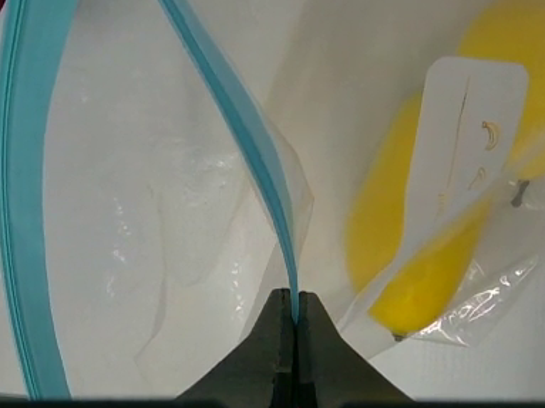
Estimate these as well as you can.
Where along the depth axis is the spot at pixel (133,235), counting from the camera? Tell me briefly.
Somewhere near 365 mm.
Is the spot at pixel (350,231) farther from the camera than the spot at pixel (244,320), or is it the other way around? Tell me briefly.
It's the spot at pixel (244,320).
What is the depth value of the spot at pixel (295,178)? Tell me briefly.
Roughly 321 mm from the viewpoint.
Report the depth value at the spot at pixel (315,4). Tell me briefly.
Depth: 298 mm.
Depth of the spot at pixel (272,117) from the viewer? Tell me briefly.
Close to 320 mm.
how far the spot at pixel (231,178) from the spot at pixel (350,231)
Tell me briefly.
roughly 79 mm
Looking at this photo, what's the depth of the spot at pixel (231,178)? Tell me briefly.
Around 337 mm.
